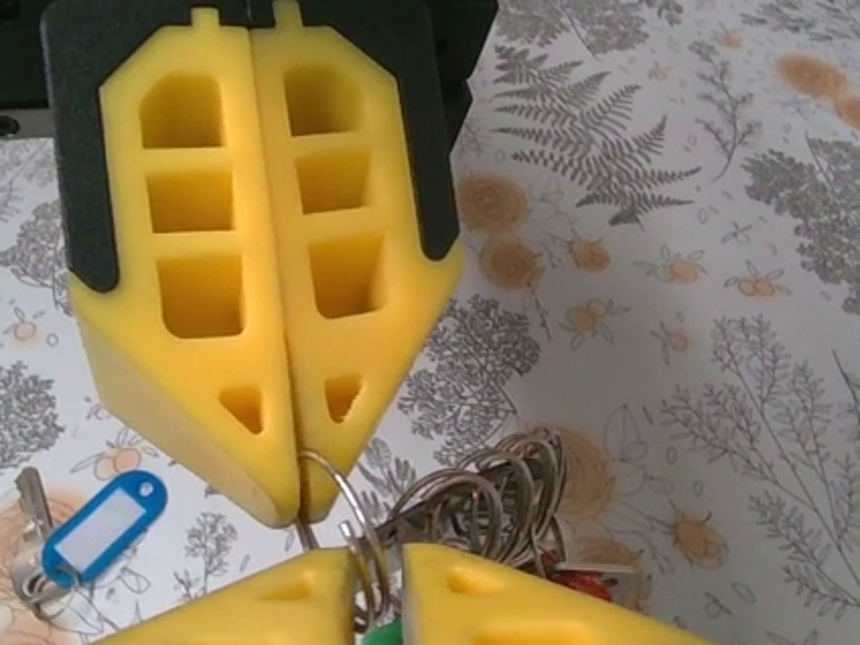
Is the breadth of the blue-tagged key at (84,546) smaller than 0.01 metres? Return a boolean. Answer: false
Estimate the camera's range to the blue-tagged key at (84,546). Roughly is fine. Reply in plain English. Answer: It's 0.28 metres away.
